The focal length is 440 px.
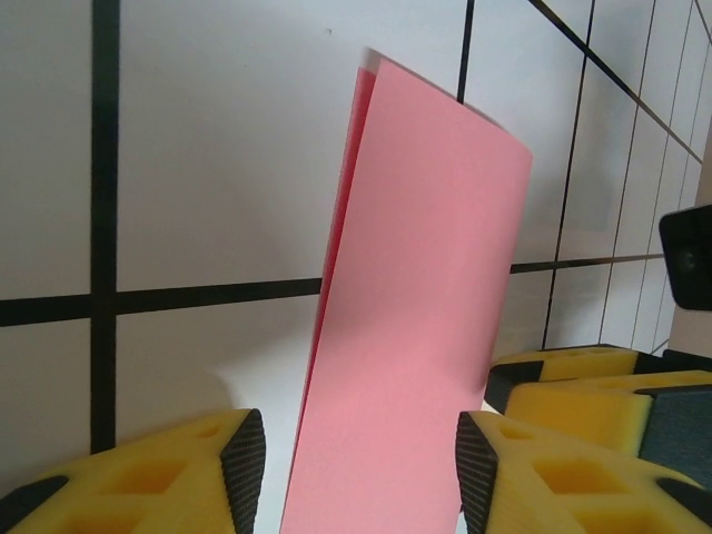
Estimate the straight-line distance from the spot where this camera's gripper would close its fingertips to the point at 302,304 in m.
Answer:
0.03

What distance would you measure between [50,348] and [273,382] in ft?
0.15

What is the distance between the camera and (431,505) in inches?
6.41

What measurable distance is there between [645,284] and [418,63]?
34.9cm

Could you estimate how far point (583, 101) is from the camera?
8.19 inches

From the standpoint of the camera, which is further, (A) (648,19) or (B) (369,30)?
(A) (648,19)

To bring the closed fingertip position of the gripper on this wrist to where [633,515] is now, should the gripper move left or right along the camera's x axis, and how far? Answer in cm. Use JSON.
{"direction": "right", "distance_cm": 3.5}

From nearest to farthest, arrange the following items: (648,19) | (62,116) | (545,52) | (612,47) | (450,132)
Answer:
(62,116) → (450,132) → (545,52) → (612,47) → (648,19)

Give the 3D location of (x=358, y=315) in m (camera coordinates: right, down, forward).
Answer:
(0.001, 0.012, 0.118)

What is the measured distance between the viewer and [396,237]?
0.12 meters

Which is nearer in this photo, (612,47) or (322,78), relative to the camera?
(322,78)

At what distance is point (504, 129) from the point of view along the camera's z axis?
0.521ft

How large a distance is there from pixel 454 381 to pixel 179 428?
105 millimetres

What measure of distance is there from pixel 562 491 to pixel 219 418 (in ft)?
0.20

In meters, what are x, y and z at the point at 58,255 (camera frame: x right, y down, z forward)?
(-0.046, -0.002, 0.067)

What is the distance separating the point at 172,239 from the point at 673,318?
0.63m

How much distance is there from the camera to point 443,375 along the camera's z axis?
0.15 metres

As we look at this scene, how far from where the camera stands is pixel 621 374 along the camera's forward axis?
17.7 cm

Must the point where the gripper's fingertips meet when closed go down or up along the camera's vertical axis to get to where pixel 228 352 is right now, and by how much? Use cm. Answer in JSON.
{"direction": "up", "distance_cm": 1.7}

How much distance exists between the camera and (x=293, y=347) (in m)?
0.10

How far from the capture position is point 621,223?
0.29m

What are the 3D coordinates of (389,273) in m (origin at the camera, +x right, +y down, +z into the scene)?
(0.010, 0.001, 0.125)

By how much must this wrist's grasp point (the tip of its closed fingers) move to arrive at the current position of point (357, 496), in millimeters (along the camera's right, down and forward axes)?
(0, 33, 37)

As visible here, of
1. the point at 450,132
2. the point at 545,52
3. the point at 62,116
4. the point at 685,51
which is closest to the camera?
the point at 62,116

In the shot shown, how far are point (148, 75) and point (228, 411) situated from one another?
2.62 inches

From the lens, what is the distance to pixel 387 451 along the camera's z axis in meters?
0.14

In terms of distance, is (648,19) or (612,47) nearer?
(612,47)
